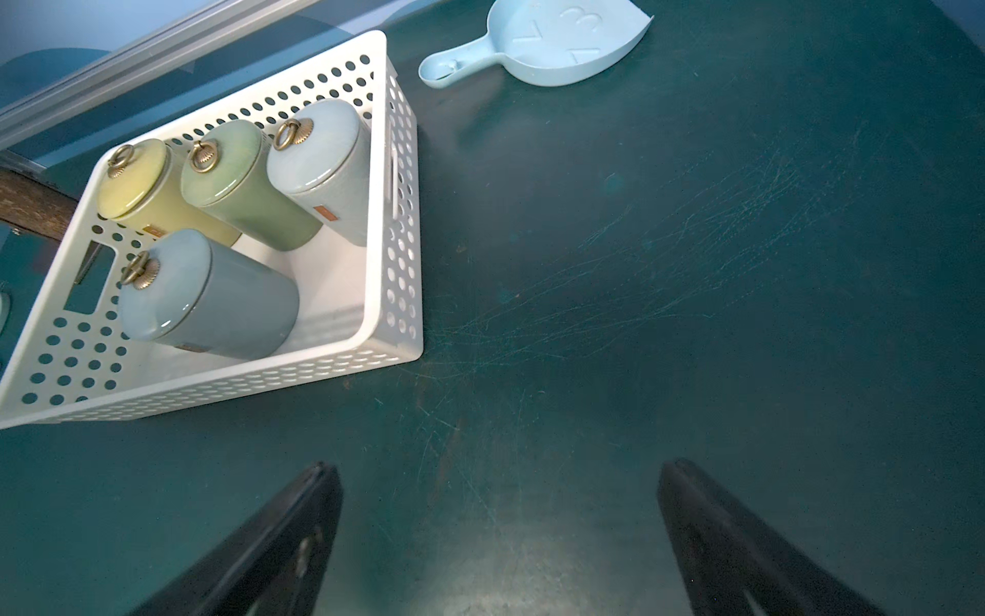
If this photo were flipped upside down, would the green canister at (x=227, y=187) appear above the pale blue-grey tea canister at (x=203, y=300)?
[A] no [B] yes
[A]
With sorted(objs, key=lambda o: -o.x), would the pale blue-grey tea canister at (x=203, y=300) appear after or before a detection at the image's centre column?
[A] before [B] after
[B]
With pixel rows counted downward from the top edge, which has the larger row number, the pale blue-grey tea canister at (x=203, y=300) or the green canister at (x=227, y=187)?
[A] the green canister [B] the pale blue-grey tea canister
[B]
